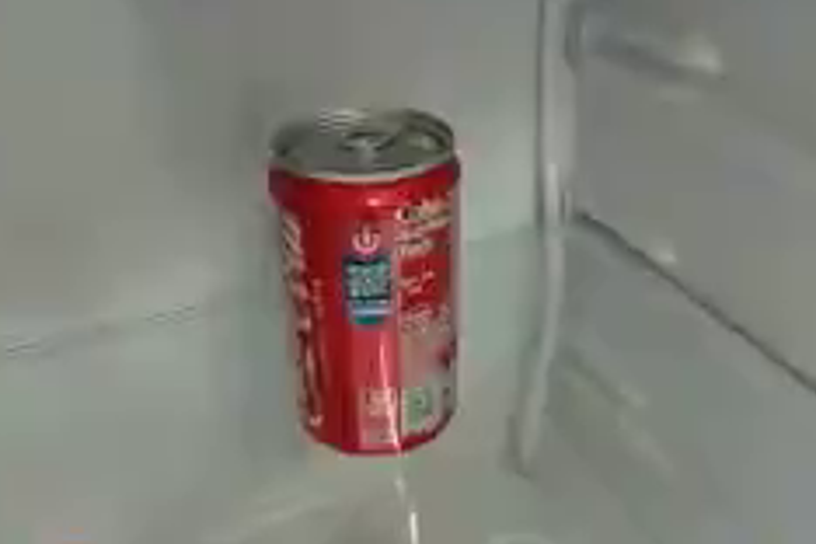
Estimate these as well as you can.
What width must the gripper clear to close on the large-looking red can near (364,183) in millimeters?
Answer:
50 mm wide.
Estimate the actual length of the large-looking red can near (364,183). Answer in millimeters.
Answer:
I make the large-looking red can near (364,183) about 108 mm.
